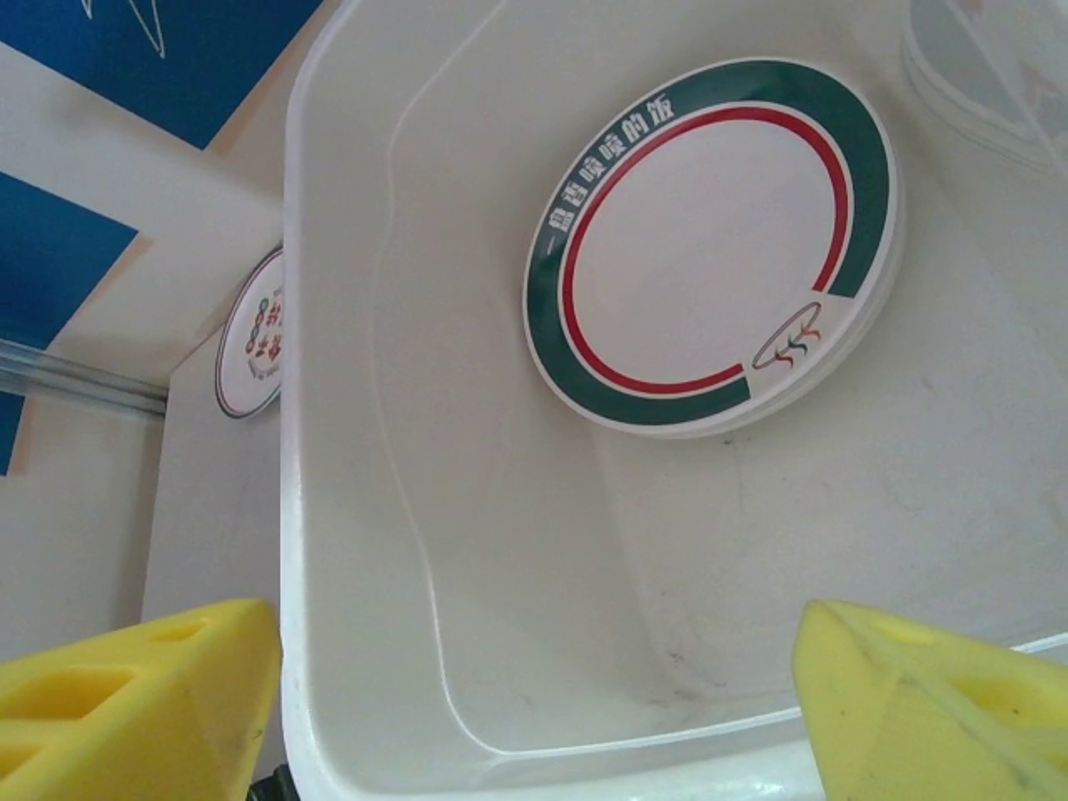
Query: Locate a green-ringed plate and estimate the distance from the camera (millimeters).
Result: (708, 251), 304 mm
